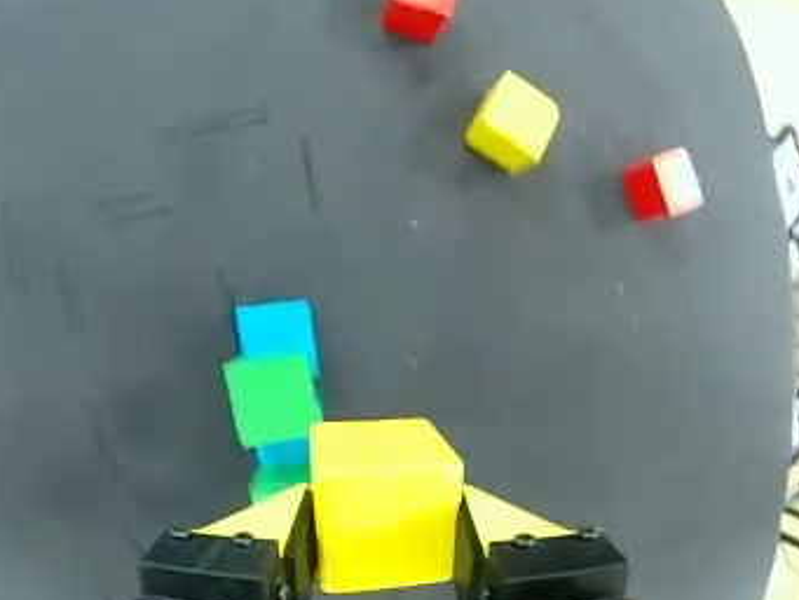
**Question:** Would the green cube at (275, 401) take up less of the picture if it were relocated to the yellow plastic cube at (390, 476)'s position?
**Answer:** no

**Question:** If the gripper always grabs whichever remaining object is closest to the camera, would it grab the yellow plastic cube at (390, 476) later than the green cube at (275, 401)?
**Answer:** no

